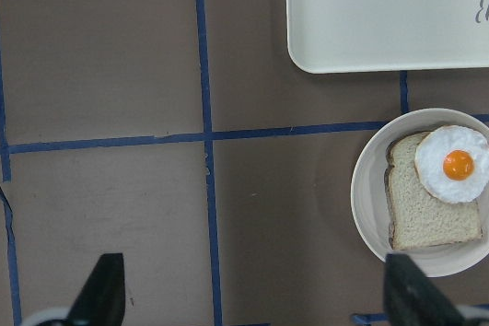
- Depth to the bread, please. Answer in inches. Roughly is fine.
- 20 inches
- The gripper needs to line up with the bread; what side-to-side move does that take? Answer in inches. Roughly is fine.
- 9 inches to the right
